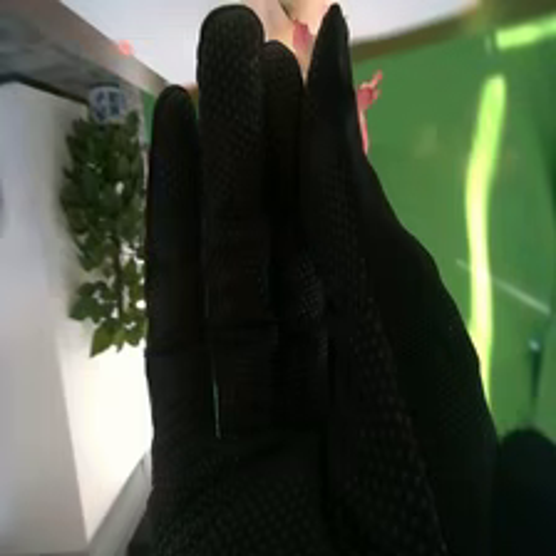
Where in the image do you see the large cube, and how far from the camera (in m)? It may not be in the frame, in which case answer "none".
none
